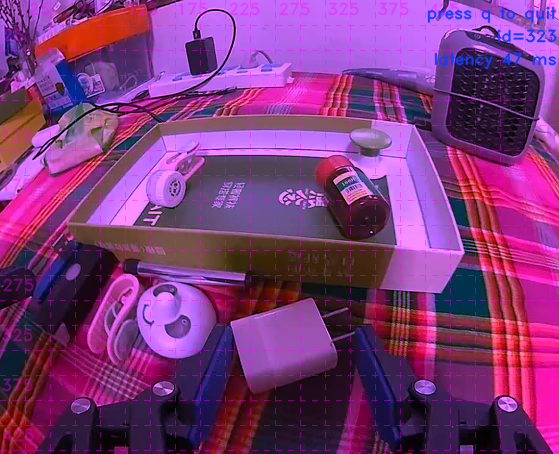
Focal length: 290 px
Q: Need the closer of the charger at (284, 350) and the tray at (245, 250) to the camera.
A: The closer one is the charger.
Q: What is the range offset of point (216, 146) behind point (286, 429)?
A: 16.6 centimeters farther.
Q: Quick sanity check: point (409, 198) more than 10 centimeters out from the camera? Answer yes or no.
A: Yes
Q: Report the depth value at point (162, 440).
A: Roughly 5.2 centimeters from the viewpoint.
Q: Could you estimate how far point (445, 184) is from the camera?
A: About 21.8 centimeters.
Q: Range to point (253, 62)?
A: Maybe 44.2 centimeters.
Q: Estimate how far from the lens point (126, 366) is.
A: Somewhere near 12.6 centimeters.
